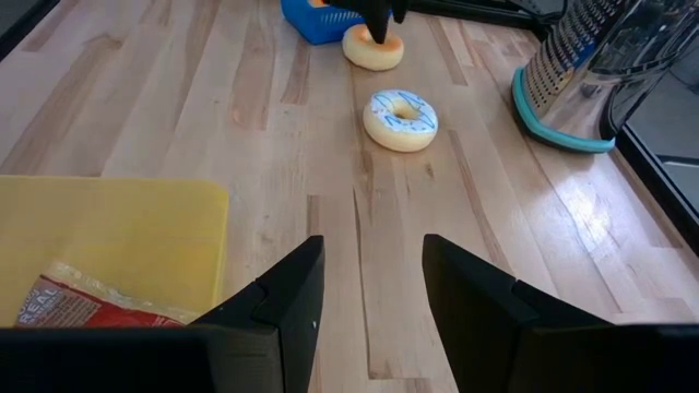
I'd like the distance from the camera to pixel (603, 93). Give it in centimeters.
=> approximately 37.9 cm
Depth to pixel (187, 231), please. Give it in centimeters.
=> approximately 27.0 cm
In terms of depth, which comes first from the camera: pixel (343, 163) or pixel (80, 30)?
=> pixel (343, 163)
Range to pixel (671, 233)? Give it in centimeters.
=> approximately 38.0 cm
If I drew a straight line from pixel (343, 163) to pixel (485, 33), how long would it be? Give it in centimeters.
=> approximately 42.0 cm
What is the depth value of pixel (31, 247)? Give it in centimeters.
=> approximately 25.4 cm
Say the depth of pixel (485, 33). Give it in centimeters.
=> approximately 60.4 cm
